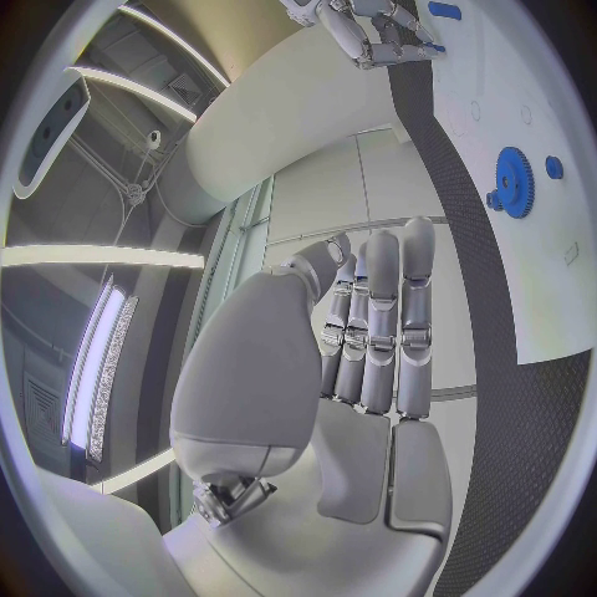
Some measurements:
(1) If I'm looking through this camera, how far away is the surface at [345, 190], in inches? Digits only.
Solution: 45.2
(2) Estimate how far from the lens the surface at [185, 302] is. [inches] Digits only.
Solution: 52.8
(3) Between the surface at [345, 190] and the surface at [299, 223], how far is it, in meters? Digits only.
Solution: 0.406
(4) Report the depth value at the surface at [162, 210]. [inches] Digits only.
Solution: 51.0
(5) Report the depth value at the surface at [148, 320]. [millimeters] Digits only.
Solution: 1089
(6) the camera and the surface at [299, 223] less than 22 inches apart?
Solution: nope
